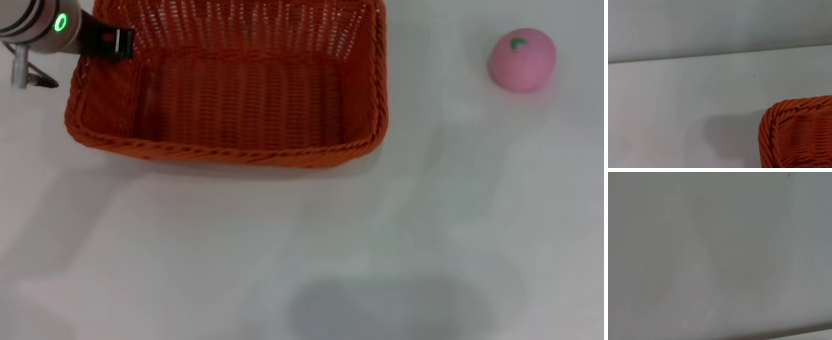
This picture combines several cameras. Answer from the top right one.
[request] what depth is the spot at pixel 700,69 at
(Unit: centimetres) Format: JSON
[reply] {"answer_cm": 34.5}
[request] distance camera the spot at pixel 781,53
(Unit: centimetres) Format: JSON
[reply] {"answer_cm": 35.1}
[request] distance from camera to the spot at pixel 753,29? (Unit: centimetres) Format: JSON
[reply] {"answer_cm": 35.0}
